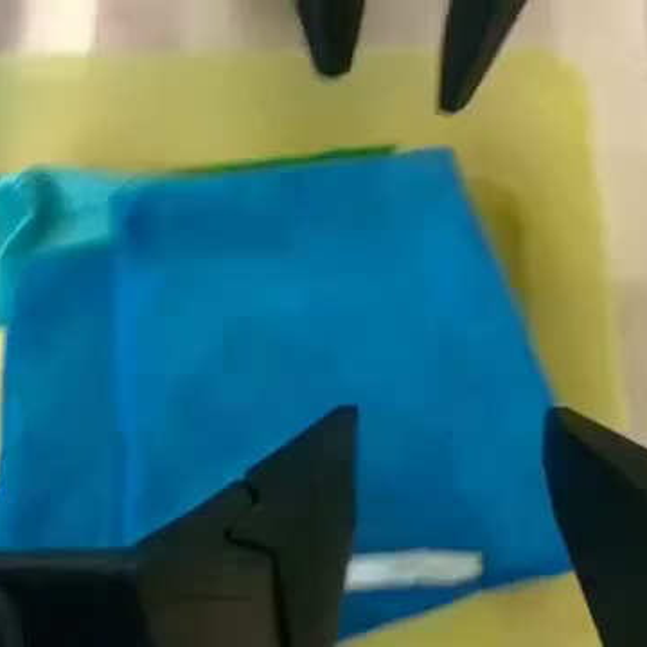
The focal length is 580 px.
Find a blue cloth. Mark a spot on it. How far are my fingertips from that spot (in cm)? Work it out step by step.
Where the fingertips would meet: pixel (454, 431), depth ≈ 11.0 cm
Blue cloth: pixel (310, 299), depth ≈ 18.1 cm
Forward = object depth − fingertip depth = 18.1 − 11.0 = 7.1 cm
Right of the fingertips ≈ -3.8 cm
Down from the fingertips ≈ -2.8 cm
Straight-line distance = √(forward² + right² + down²) = √(7.1² + (-3.8)² + (-2.8)²) = 8.5 cm
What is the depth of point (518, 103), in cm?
25.9
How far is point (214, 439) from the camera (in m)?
0.16
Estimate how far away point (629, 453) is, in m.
0.08
